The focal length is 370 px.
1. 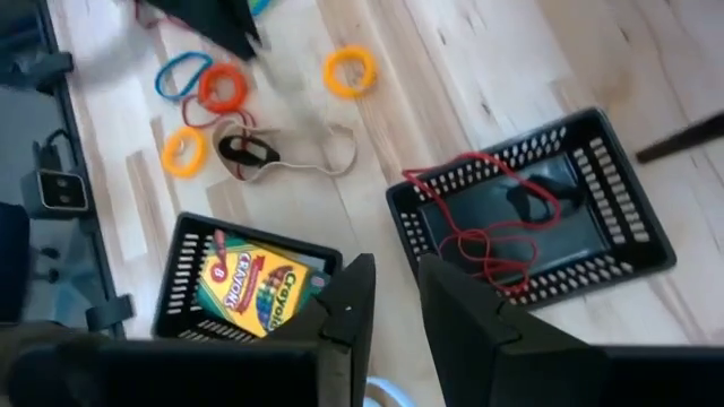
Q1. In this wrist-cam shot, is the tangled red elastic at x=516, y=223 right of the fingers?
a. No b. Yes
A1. b.

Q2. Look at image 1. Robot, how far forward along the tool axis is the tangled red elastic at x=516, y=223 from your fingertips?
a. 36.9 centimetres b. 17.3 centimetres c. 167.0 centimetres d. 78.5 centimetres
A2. b.

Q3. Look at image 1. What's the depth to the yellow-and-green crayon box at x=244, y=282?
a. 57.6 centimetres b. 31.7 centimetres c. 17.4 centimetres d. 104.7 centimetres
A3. b.

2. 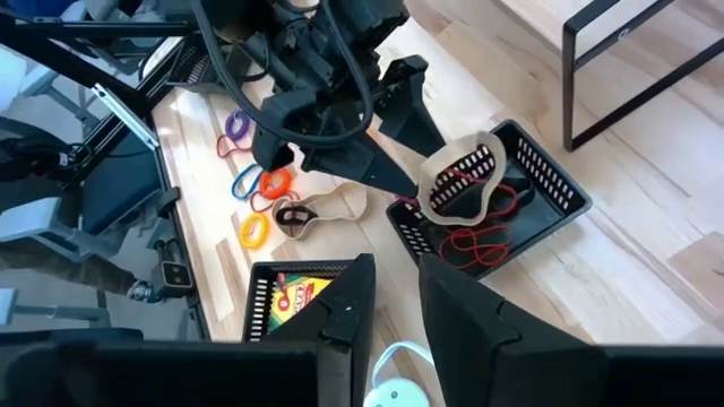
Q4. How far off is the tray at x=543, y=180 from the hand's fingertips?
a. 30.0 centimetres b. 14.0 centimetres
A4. a.

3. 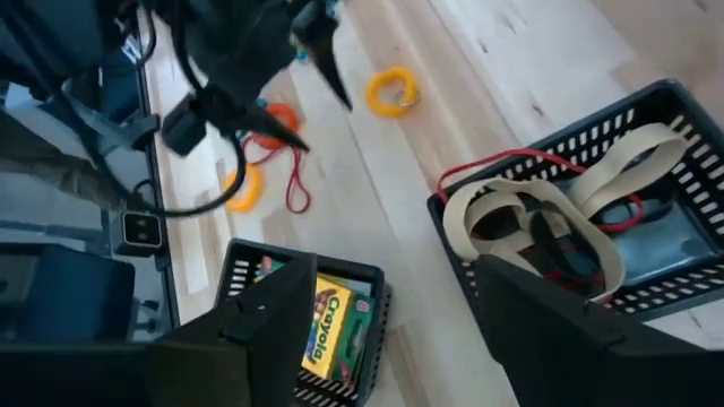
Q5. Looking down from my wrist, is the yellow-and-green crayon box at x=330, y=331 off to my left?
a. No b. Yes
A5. b.

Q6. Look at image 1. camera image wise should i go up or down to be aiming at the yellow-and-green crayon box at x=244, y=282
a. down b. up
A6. a.

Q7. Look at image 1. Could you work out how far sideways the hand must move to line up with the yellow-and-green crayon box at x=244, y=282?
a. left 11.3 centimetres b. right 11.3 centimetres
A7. a.

